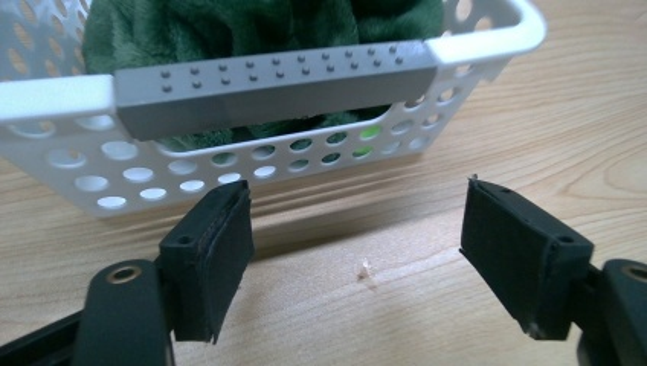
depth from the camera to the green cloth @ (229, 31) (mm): 121
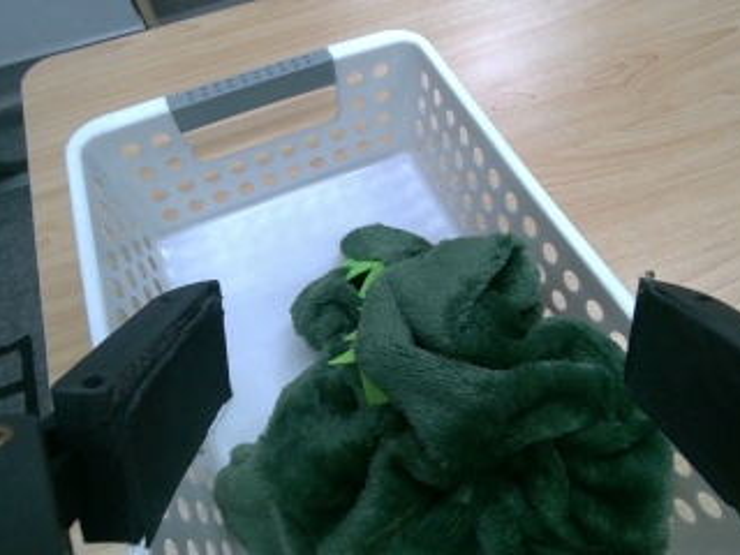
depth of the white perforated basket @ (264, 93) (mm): 237
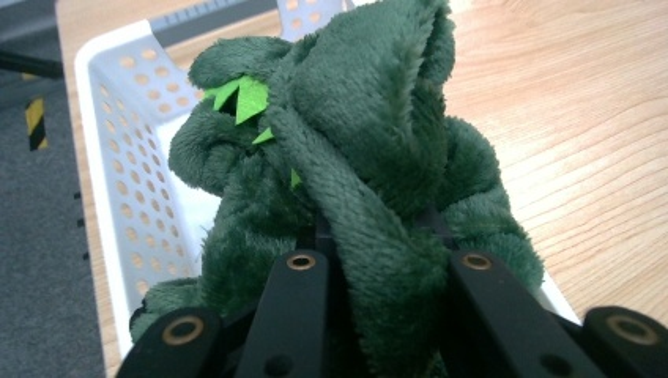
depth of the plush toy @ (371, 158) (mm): 79
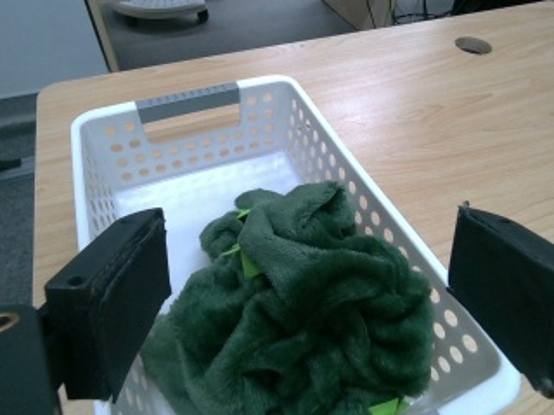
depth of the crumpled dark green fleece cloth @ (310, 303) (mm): 175
